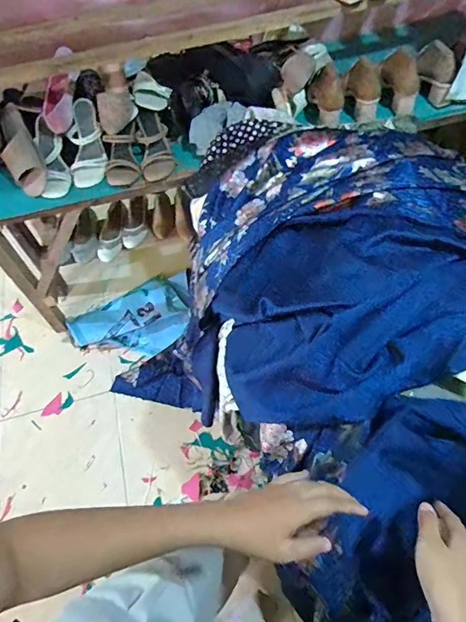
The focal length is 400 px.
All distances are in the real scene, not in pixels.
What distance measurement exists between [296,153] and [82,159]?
533 mm

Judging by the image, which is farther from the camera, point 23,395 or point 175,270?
point 175,270

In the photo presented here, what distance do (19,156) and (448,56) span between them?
106.7cm

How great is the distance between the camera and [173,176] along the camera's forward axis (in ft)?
3.389

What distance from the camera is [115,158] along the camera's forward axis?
1037 millimetres

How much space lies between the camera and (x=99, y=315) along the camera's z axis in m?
1.499

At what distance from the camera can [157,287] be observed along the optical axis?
152.3cm

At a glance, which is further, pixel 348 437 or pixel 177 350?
pixel 177 350

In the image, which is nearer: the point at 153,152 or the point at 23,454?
the point at 153,152

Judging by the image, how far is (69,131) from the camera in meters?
1.006

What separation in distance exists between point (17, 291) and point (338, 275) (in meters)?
1.390

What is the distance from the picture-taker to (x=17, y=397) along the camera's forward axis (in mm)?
1386

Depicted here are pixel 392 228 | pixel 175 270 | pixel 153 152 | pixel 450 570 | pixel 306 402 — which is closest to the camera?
pixel 450 570

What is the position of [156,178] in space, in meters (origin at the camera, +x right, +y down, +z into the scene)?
(-0.193, -0.333, 1.017)

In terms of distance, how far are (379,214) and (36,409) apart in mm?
1238

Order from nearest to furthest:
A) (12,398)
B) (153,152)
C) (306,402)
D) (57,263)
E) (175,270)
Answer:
1. (306,402)
2. (153,152)
3. (57,263)
4. (12,398)
5. (175,270)

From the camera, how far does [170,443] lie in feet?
4.203

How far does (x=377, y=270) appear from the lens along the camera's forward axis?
0.649 m

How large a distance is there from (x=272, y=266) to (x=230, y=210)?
25.2 cm

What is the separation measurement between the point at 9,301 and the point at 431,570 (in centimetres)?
163.8

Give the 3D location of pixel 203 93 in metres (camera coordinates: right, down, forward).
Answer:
(-0.076, -0.564, 1.046)

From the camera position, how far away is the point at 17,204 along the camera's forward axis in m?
1.018

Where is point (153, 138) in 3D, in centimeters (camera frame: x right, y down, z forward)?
(-19.8, -43.1, 100.9)
